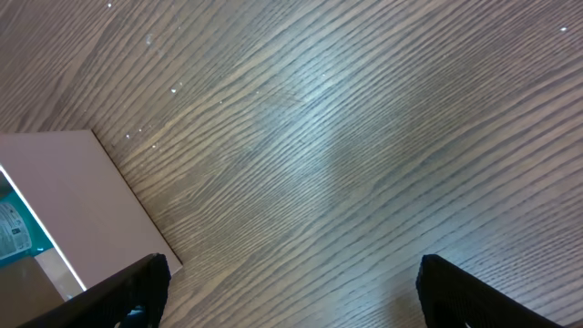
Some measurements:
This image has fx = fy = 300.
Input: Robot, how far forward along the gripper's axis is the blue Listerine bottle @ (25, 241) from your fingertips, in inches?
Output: 7 inches
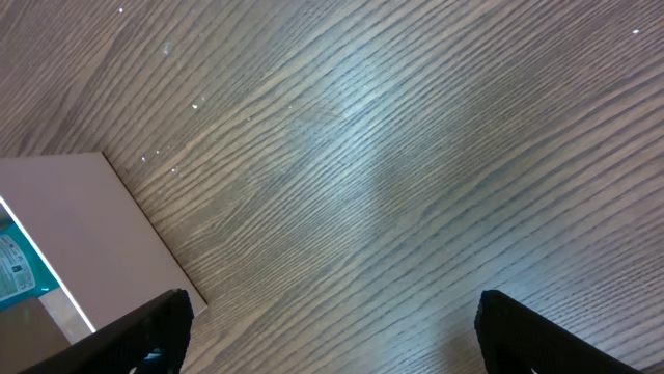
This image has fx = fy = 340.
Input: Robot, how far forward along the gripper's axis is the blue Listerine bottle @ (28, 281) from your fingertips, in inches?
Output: 7 inches
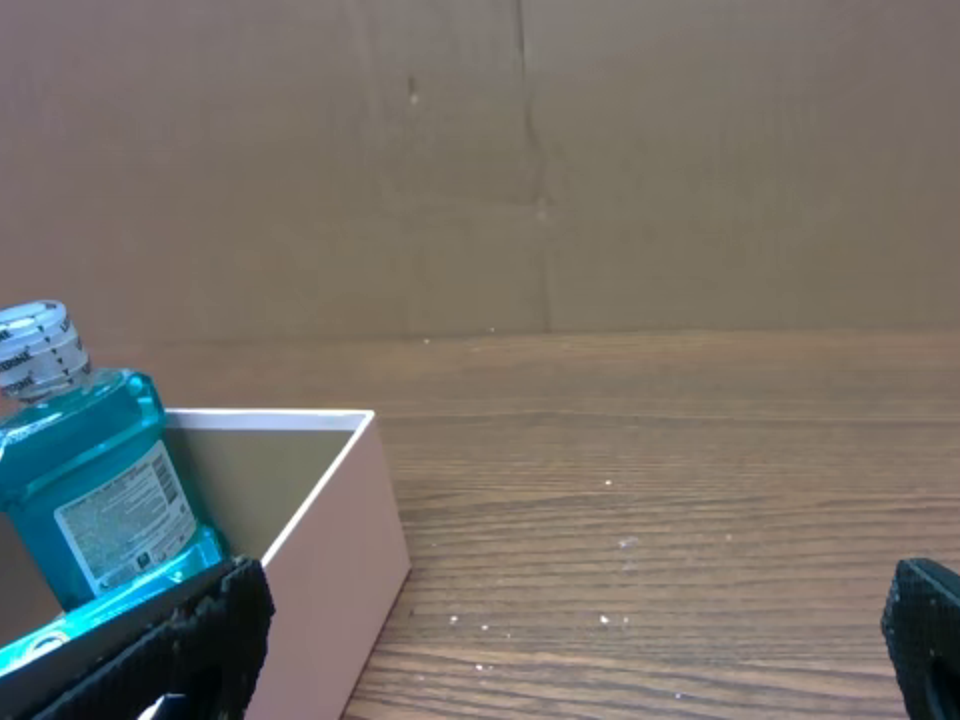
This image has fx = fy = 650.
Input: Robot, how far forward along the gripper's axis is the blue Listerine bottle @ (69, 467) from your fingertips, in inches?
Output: 6 inches
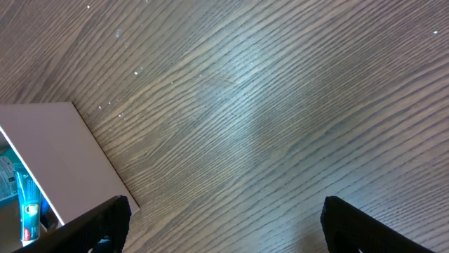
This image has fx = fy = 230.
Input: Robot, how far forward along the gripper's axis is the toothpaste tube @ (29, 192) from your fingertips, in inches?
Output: 7 inches
